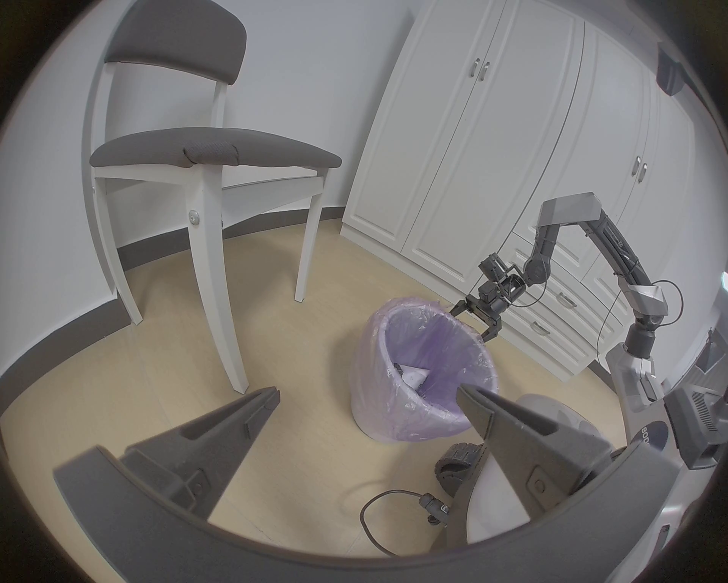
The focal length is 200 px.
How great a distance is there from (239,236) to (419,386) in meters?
0.94

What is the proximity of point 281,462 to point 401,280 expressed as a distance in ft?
2.83

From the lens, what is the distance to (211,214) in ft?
0.48

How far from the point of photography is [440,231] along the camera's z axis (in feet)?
2.78

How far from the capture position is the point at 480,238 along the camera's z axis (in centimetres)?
76.2

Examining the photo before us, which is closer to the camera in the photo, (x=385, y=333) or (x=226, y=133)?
(x=226, y=133)

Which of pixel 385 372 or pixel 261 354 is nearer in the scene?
pixel 385 372

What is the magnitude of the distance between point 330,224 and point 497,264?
3.564 ft

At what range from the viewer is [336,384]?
445 mm

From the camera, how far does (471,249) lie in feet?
2.63

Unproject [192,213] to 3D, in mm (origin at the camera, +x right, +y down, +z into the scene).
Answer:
(-157, -72, 136)

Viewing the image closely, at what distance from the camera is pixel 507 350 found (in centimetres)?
78.7

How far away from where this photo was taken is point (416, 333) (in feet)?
1.31

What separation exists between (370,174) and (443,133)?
1.326 ft

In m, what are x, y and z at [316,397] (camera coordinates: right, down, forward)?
(-0.105, 0.238, 0.405)

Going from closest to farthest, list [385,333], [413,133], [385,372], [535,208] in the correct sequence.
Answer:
[385,372], [385,333], [535,208], [413,133]

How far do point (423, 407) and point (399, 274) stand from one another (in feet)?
2.75

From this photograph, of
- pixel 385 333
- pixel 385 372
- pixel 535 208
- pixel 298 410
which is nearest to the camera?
pixel 385 372

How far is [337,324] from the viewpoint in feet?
1.98

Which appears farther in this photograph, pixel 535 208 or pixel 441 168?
pixel 441 168

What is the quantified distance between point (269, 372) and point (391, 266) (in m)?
0.81

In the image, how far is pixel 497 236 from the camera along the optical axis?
2.352 feet

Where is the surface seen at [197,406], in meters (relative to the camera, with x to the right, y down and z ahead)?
(-0.334, 0.231, 0.286)
